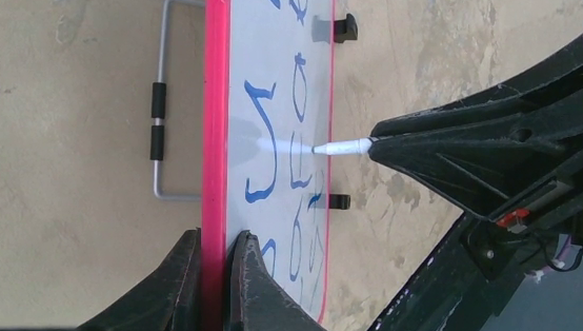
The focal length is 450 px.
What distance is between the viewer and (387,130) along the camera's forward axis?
27.5cm

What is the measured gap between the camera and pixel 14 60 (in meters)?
0.282

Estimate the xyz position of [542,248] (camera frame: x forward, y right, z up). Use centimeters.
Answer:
(56.3, 29.4, -9.8)

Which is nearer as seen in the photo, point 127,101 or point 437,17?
point 127,101

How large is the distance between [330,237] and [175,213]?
152mm

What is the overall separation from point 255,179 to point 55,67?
0.218 meters

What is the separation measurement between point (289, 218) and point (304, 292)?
0.223 ft

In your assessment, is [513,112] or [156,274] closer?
[156,274]

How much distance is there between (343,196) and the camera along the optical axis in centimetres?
40.7

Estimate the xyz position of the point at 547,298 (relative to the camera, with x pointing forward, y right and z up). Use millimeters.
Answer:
(592, 316, -165)

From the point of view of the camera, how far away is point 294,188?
0.225m

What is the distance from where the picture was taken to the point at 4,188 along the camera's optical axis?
11.03 inches

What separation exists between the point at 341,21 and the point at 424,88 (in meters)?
0.134

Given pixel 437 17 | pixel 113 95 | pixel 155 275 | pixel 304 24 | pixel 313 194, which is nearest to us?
pixel 155 275

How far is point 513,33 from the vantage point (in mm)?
557

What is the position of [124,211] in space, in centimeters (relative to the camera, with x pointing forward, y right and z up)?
(32.2, -12.3, -3.4)

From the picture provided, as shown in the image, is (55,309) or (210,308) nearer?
(210,308)

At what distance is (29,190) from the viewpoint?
28.8 cm

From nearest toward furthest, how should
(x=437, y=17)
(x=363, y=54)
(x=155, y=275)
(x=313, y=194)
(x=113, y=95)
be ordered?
(x=155, y=275)
(x=313, y=194)
(x=113, y=95)
(x=363, y=54)
(x=437, y=17)

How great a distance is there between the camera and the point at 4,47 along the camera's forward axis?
0.914 ft

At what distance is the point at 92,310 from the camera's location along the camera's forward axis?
31.1cm

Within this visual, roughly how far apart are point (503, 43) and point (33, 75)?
49.9 centimetres

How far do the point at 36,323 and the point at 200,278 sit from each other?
25.2cm
